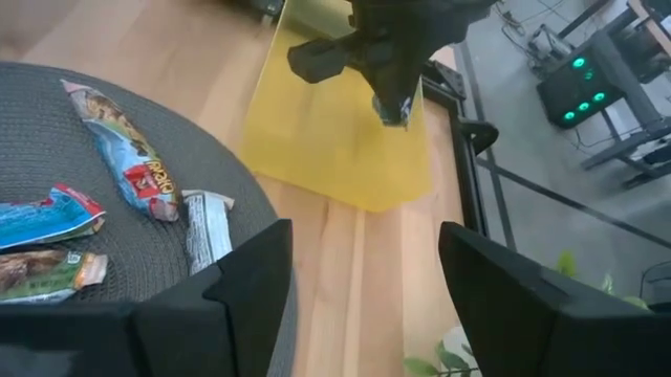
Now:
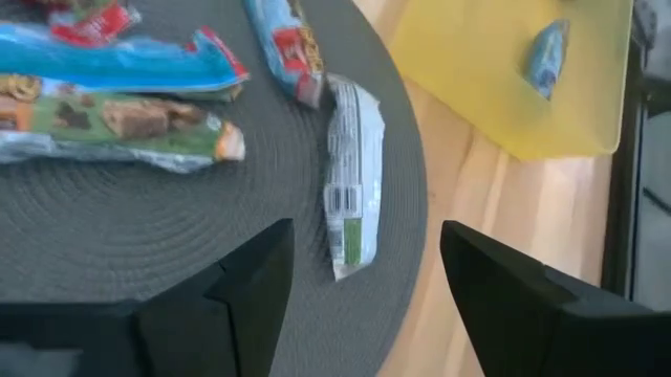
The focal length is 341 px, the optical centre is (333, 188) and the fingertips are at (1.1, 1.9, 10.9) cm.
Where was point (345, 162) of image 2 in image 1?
[200, 259]
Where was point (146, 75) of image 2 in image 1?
[2, 235]
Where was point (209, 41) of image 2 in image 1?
[62, 193]
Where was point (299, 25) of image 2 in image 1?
[147, 161]
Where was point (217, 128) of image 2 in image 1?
[77, 261]
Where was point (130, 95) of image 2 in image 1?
out of view
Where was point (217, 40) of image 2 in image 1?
[70, 190]
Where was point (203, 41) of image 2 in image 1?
[57, 194]
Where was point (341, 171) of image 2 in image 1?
[198, 267]
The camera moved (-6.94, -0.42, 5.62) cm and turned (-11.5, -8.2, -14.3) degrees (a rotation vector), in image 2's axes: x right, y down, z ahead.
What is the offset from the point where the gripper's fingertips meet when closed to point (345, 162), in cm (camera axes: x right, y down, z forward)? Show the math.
Match in image 1: (200, 259)
Lens distortion: small
With the camera's turn undone = (200, 259) rotated by (11.5, 8.2, 14.3) degrees = (250, 162)
Parallax in x = 250 - 345 = -95 px
Pixels from centre = 250 - 333 = -83 px
Depth = (focal length × move right - pixels from centre × move ahead) / parallax = (341 × (-6.94) - (-83) × 5.62) / (-95) = (-2366.54 - (-466.46)) / (-95) = -1900.08 / (-95) = 20.0 cm
Right of the camera = (x - centre x) × depth / focal length = (345 - 333) × 20.0 / 341 = 0.7 cm
Down from the camera = (y - centre y) × depth / focal length = (162 - 188) × 20.0 / 341 = -1.5 cm
Offset = (right, down, depth) - fingertips = (0.7, -1.5, 20.0) - (1.1, 1.9, 10.9) = (-0.4, -3.4, 9.1) cm
Between the fingers? no
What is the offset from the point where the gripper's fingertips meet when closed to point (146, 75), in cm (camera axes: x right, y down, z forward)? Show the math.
Match in image 1: (2, 235)
Lens distortion: small
With the camera's turn undone = (2, 235) rotated by (11.5, 8.2, 14.3) degrees = (88, 96)
Parallax in x = 88 - 146 = -58 px
Pixels from centre = 88 - 333 = -245 px
Depth = (focal length × move right - pixels from centre × move ahead) / parallax = (341 × (-6.94) - (-245) × 5.62) / (-58) = (-2366.54 - (-1376.9)) / (-58) = -989.64 / (-58) = 17.1 cm
Right of the camera = (x - centre x) × depth / focal length = (146 - 333) × 17.1 / 341 = -9.4 cm
Down from the camera = (y - centre y) × depth / focal length = (75 - 188) × 17.1 / 341 = -5.7 cm
Offset = (right, down, depth) - fingertips = (-9.4, -5.7, 17.1) - (1.1, 1.9, 10.9) = (-10.5, -7.6, 6.2) cm
Between the fingers? no
